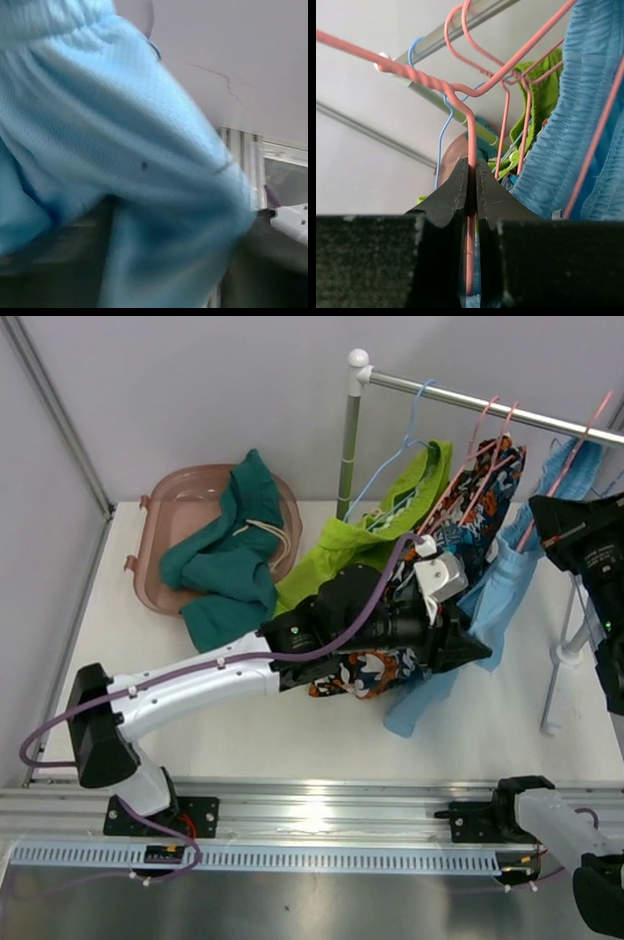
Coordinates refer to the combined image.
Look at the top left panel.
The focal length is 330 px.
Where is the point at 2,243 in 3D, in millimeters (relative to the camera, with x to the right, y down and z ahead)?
(-63, 37, 140)

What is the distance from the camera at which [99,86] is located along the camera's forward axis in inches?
4.51

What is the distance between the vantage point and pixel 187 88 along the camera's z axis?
614mm

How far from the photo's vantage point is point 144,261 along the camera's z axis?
130 millimetres

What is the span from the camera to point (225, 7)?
0.49 metres

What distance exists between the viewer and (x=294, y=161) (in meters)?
0.65

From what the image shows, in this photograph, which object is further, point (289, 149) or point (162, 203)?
point (289, 149)

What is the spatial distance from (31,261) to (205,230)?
6.5cm

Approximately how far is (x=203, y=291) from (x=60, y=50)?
4.15 inches

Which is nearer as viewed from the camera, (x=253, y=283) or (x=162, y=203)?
(x=253, y=283)

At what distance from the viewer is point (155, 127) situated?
0.11 meters

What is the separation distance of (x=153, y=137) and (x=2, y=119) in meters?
0.06

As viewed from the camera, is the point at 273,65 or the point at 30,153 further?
the point at 273,65

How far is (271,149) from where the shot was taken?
659 mm

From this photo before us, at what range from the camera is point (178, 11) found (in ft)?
1.66

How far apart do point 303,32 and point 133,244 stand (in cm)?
49.1

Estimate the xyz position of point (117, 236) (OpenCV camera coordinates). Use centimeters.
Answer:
(-1.4, 3.2, 13.1)

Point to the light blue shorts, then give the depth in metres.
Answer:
(108, 148), 0.121 metres
